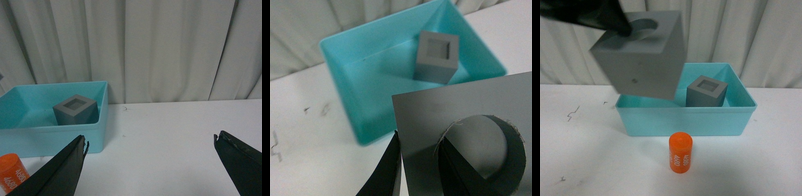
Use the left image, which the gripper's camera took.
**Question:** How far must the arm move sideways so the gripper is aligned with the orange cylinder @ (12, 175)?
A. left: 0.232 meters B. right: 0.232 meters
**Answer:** A.

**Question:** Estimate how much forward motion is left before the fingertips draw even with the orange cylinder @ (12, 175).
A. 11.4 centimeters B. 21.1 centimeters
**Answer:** A.

